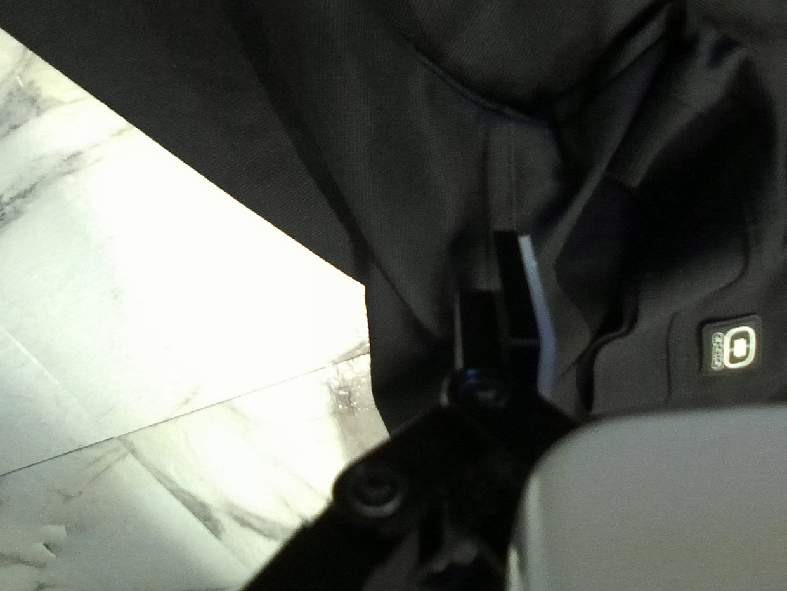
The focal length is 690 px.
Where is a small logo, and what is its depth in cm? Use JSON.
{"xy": [732, 337], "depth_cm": 24.4}
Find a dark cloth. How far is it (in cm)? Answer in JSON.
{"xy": [702, 89], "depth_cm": 18.9}
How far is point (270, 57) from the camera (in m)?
0.188
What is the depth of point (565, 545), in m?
0.066
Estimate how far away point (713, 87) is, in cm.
18.9
